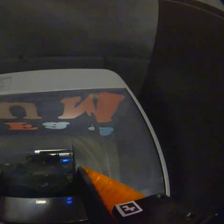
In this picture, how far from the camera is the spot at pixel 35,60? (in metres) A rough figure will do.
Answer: 0.52 m
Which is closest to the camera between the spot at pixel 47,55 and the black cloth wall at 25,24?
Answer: the black cloth wall at 25,24
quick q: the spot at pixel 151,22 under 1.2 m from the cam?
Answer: yes
